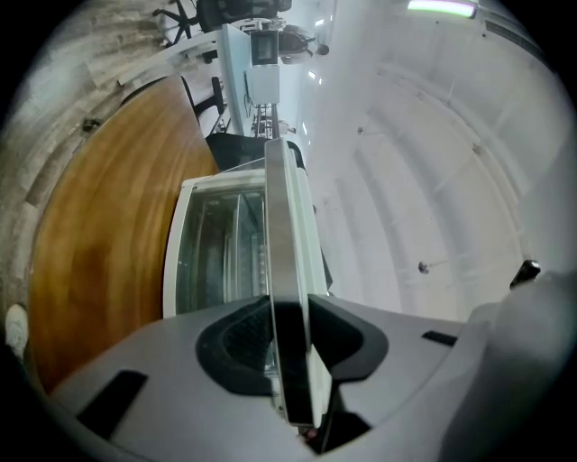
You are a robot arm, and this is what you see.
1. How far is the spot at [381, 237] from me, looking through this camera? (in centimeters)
316.7 cm from the camera.
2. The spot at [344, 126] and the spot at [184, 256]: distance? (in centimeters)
Roughly 463.4 cm in a straight line.
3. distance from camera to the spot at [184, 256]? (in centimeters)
It's roughly 21.3 cm from the lens.
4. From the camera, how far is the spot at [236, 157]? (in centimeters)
Depth: 72.4 cm.
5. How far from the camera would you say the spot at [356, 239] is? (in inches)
Maybe 168.4 in.
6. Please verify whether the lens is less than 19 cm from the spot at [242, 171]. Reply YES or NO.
NO
